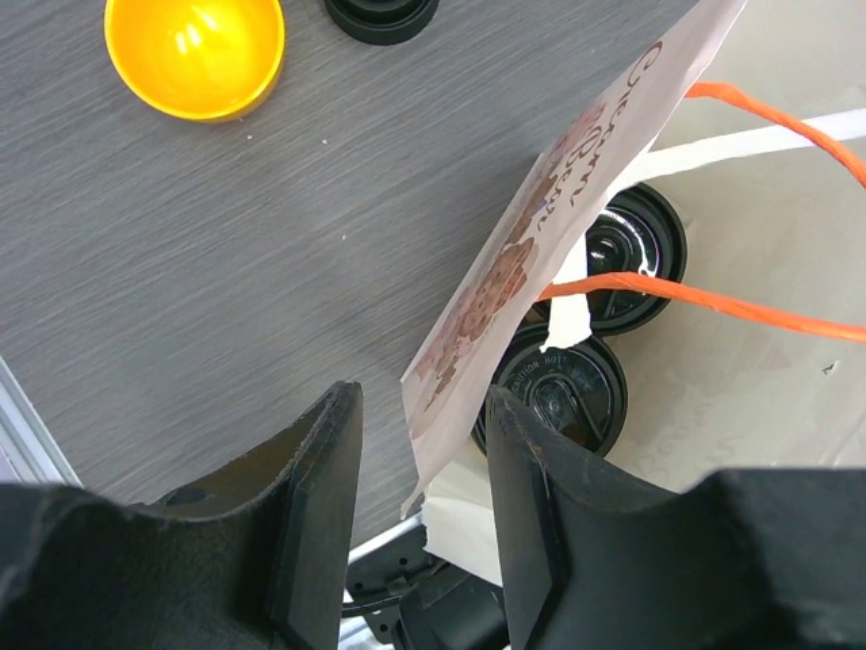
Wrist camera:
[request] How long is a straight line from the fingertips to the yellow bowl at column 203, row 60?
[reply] 34.3 cm
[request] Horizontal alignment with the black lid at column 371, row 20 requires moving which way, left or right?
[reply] left
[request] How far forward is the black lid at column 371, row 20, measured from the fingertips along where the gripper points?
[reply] 32.1 cm
